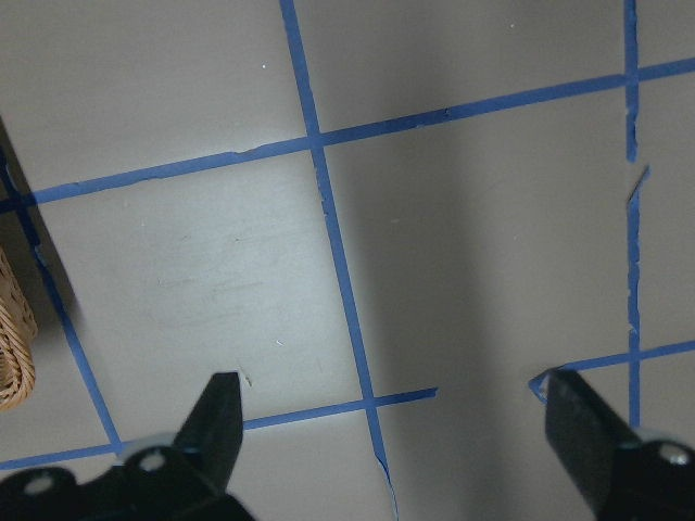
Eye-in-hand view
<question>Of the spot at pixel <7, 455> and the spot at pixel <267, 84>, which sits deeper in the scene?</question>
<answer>spot at pixel <7, 455></answer>
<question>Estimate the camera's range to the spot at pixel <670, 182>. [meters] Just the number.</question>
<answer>0.396</answer>
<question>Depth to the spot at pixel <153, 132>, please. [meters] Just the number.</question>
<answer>0.376</answer>
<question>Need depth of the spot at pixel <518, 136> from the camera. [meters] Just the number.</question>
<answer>0.382</answer>
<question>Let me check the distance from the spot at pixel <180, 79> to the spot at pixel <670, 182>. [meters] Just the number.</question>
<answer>0.379</answer>
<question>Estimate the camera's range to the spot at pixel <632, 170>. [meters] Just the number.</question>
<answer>0.393</answer>
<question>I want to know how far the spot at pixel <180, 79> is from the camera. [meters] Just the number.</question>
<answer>0.365</answer>
